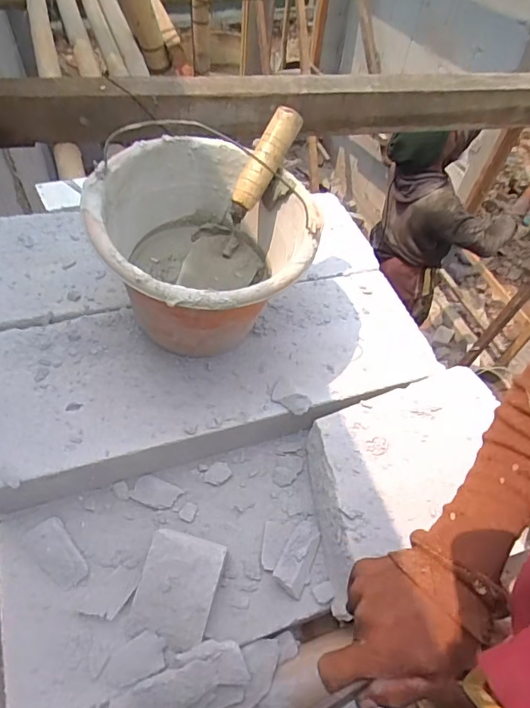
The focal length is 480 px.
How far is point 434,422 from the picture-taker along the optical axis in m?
0.596

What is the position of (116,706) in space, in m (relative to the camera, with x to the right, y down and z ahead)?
(-0.135, 0.319, 0.434)

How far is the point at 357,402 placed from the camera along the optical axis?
24.13 inches

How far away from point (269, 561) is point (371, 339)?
12.62 inches

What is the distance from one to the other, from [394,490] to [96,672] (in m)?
0.345

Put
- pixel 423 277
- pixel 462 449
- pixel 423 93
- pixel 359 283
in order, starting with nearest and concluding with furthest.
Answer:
pixel 462 449
pixel 359 283
pixel 423 93
pixel 423 277

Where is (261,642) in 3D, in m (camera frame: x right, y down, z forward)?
(-0.004, 0.299, 0.498)

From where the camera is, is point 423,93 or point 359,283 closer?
point 359,283

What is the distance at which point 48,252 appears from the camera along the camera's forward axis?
0.654 metres

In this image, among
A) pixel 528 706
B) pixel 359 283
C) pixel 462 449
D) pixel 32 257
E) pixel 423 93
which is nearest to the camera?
pixel 528 706

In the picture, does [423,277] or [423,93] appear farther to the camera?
[423,277]

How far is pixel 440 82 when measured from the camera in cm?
119.9

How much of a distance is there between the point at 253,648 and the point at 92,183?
0.500 meters

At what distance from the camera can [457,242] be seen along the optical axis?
2.111m

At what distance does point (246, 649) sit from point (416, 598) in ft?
0.822

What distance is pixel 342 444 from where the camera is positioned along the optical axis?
21.97 inches

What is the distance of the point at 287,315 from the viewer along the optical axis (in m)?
0.666

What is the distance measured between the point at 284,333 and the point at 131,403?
223mm

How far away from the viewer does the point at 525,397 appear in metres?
0.373

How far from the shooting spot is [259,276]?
606mm

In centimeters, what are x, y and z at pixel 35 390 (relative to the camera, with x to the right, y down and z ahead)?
(-25.7, 4.0, 53.8)

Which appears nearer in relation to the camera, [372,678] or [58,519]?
[372,678]

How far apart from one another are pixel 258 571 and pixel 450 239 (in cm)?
189.9
